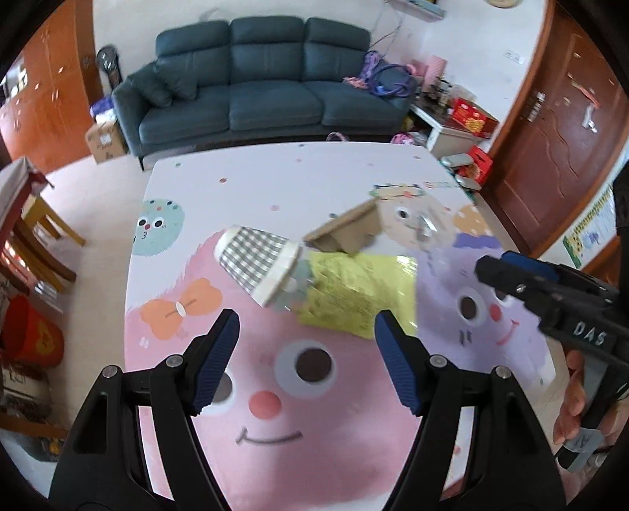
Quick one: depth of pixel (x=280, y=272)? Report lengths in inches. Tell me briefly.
11.2 inches.
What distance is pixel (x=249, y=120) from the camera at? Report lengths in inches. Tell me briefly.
Estimated at 56.1 inches.
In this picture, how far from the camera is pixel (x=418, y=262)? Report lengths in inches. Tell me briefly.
Approximately 14.2 inches.
